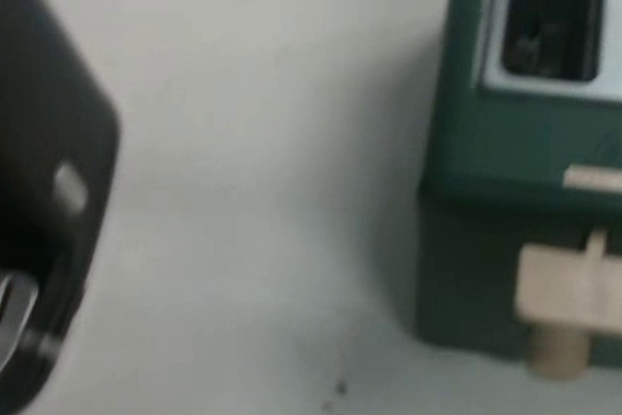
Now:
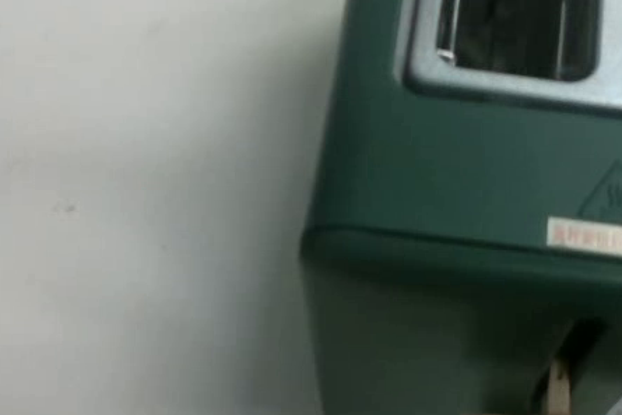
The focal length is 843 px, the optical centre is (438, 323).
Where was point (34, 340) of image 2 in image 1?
[206, 283]
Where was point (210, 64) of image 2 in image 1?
[322, 81]
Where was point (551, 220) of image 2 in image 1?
[569, 167]
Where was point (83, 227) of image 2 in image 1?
[236, 203]
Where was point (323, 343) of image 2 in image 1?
[425, 259]
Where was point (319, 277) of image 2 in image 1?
[429, 206]
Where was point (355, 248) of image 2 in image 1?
[451, 186]
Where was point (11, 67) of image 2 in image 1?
[177, 87]
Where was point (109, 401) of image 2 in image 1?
[261, 325]
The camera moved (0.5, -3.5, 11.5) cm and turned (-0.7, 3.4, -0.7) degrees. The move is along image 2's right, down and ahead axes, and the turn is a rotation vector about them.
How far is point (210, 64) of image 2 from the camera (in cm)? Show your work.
Match in image 1: (322, 81)
Lens distortion: small
With the camera's turn undone = (322, 81) rotated by (0.7, -3.4, 0.7) degrees = (273, 66)
Parallax in x = 273 - 210 = 63 px
Pixels from centre = 273 - 438 = -165 px
Depth = (focal length * move right - pixels from centre * move ahead) / parallax = (843 * 0.5 - (-165) * 11.5) / 63 = (421.5 - (-1897.5)) / 63 = 2319 / 63 = 36.8 cm
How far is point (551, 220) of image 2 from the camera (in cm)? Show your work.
Match in image 1: (569, 167)
Lens distortion: small
With the camera's turn undone = (569, 167) rotated by (0.7, -3.4, 0.7) degrees = (520, 159)
Parallax in y = 159 - 220 = -61 px
Pixels from centre = 159 - 323 = -164 px
Depth = (focal length * move down - pixels from centre * move ahead) / parallax = (843 * (-3.5) - (-164) * 11.5) / (-61) = (-2950.5 - (-1886)) / (-61) = -1064.5 / (-61) = 17.5 cm
